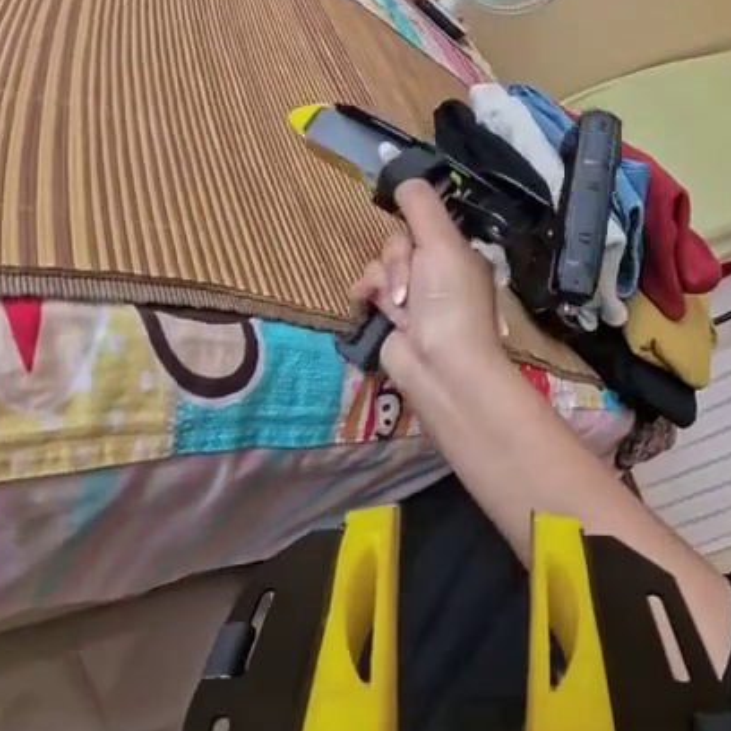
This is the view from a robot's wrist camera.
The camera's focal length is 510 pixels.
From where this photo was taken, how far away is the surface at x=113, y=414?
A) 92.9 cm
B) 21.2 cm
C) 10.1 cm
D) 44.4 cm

B

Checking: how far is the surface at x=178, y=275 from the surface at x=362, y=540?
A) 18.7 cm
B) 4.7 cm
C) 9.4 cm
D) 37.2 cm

A

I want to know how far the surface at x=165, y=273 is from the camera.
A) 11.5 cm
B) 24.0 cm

B

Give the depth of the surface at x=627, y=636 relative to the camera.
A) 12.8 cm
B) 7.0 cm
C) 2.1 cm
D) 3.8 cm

B

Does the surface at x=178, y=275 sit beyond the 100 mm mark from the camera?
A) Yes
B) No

A

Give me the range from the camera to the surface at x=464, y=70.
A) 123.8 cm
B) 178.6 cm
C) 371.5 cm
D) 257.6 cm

A

